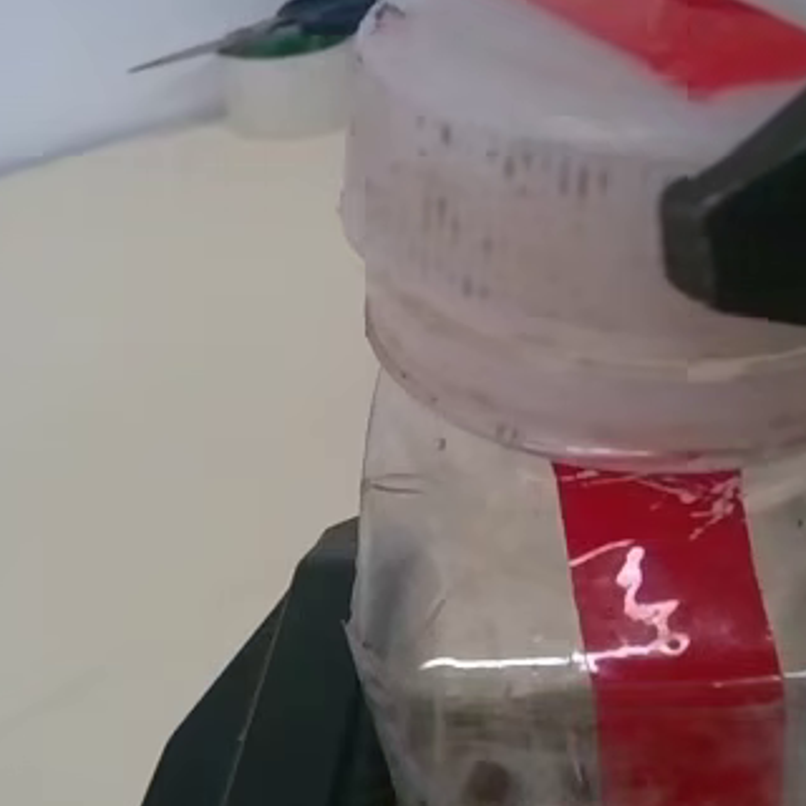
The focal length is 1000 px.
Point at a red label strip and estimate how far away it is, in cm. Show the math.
Position in the image: (681, 651)
Endpoints: (600, 757), (780, 740)
Size in the image = √((780 - 600)² + (757 - 740)²) = 181 px
Real size ≈ 1.1 cm
Distance = focal length × real size / size in the image = 1000 × 1.1 / 181 = 6.1 cm
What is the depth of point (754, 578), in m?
0.059
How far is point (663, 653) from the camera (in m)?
0.057
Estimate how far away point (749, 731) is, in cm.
5.8
